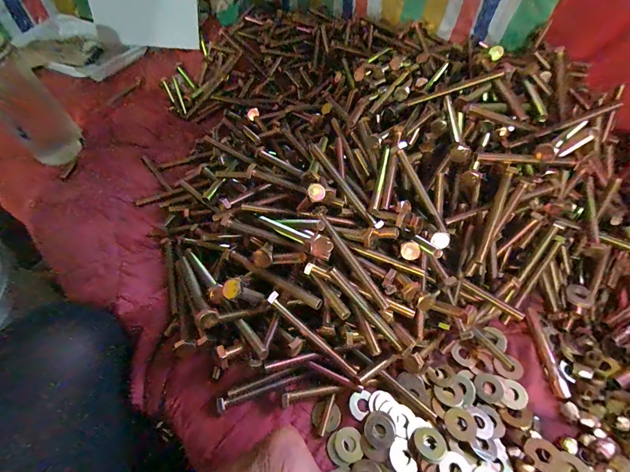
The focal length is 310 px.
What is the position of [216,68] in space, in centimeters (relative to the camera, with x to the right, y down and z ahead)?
(-18.3, -30.8, 55.9)

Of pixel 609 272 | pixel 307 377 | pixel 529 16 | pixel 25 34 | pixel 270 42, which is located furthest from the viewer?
pixel 25 34

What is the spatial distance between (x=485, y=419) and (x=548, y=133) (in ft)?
0.935

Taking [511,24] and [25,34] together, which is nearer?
[511,24]

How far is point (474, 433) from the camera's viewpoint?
0.259 m

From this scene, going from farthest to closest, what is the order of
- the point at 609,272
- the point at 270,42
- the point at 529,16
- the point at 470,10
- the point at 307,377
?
the point at 270,42, the point at 470,10, the point at 529,16, the point at 609,272, the point at 307,377

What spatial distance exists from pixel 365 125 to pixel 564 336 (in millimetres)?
307

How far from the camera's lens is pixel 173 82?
0.534 meters

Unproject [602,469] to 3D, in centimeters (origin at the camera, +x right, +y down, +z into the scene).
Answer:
(22.6, 18.5, 25.4)

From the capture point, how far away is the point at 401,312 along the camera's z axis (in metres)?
0.271

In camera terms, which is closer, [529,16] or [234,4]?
[529,16]

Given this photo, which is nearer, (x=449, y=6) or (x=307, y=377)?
(x=307, y=377)

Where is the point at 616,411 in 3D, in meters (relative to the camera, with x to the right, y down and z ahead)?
(0.259, 0.152, 0.278)

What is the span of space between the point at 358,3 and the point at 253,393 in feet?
2.168

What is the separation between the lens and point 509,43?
0.456 m

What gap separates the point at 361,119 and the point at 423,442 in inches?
13.15

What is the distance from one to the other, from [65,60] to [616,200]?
890 mm

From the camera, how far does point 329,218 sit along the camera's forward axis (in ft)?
0.974

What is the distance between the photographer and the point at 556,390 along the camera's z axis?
0.291 m

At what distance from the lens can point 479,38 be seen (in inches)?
18.74

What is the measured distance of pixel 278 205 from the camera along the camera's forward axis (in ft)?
1.073

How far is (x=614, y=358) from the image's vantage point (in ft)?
1.011

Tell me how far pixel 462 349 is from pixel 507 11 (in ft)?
1.477
